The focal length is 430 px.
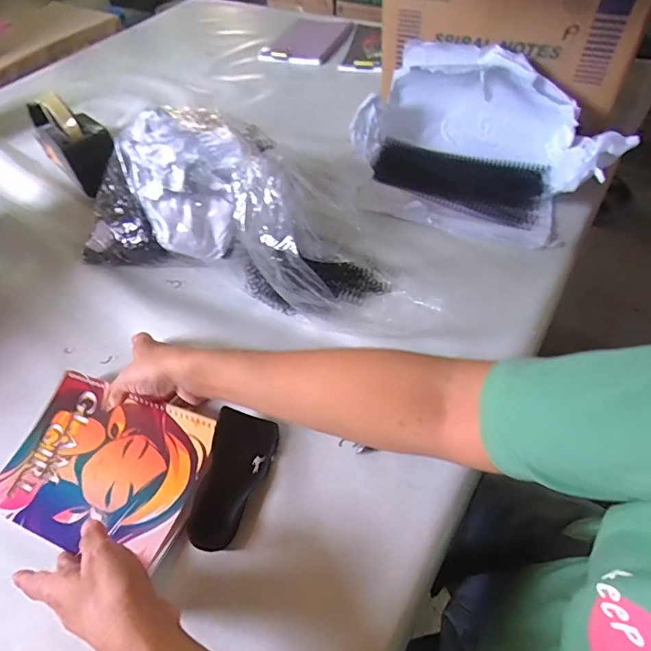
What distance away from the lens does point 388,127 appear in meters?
0.646

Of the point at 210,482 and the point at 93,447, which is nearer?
the point at 210,482

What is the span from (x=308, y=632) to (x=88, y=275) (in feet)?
1.633

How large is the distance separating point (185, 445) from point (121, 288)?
253mm

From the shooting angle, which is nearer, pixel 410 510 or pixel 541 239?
pixel 410 510

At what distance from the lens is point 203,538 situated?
0.359 metres

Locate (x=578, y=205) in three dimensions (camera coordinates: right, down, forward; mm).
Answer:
(337, -161, 576)

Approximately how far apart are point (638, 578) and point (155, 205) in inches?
19.18

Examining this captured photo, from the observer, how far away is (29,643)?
34.1 cm

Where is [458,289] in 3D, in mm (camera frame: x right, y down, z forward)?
(155, -42, 500)

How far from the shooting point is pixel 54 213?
66.5 centimetres

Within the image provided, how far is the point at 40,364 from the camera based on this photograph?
20.14 inches

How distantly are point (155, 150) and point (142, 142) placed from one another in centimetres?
2.6

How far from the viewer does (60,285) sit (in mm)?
577

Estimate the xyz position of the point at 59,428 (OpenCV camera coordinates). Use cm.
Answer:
(-27.2, 10.6, 44.2)

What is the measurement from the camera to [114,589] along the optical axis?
0.270 m

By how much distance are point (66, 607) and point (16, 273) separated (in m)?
0.496

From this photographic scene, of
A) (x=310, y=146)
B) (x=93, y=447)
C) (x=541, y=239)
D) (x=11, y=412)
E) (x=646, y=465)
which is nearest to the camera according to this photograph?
(x=646, y=465)

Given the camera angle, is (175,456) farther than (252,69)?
No

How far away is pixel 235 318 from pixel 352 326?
0.467 feet

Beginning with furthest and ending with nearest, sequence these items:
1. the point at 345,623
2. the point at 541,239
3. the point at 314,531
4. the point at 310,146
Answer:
the point at 310,146 > the point at 541,239 > the point at 314,531 > the point at 345,623

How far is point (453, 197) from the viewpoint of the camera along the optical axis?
0.602 metres

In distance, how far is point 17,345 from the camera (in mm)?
530
